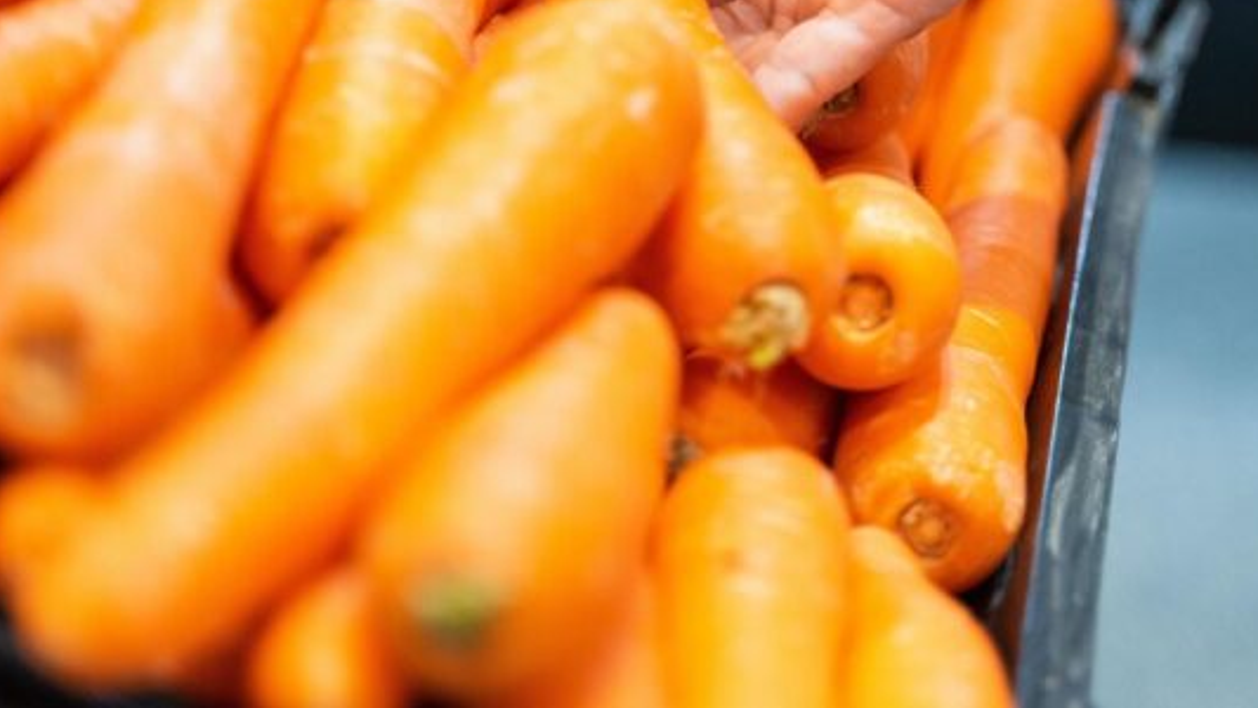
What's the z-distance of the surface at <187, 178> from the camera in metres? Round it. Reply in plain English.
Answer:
The range from the camera to the surface at <187, 178> is 0.54 metres.
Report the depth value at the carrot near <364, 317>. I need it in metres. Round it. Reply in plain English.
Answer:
From where the picture was taken, the carrot near <364, 317> is about 0.53 metres away.
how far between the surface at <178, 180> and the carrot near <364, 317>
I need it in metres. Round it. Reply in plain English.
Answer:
The carrot near <364, 317> lies at a distance from the surface at <178, 180> of about 0.05 metres.
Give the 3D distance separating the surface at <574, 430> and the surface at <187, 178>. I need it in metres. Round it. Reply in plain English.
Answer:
The actual distance between the surface at <574, 430> and the surface at <187, 178> is close to 0.10 metres.
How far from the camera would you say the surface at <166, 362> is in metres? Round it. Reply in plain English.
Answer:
Relative to the camera, the surface at <166, 362> sits at a depth of 0.52 metres.
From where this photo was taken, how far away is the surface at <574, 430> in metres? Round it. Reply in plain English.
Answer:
In camera coordinates, the surface at <574, 430> has a depth of 0.52 metres.
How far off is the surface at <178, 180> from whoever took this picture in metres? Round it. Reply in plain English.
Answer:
The surface at <178, 180> sits 0.54 metres from the camera.
